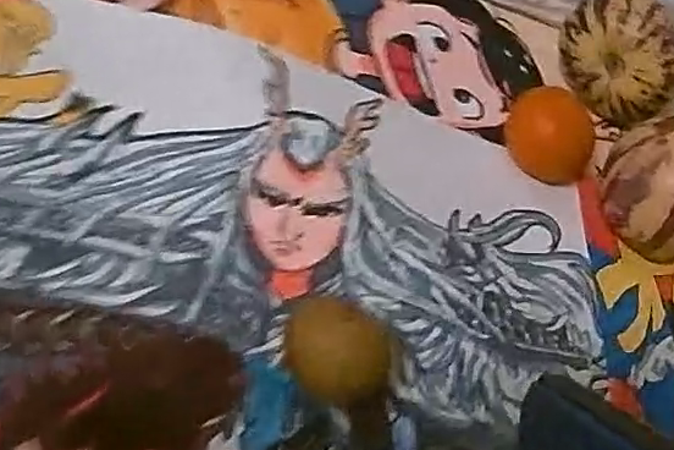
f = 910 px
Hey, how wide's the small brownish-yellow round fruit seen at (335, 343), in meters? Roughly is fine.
Approximately 0.03 m.
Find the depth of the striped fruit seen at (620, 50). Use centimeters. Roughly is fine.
32 cm, roughly.
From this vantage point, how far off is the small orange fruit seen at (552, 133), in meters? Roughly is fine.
The small orange fruit seen at (552, 133) sits about 0.30 m away.
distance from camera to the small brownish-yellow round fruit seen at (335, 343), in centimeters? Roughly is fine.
Close to 23 cm.
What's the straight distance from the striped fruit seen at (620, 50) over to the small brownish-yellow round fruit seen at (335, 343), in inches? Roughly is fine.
Close to 7 in.
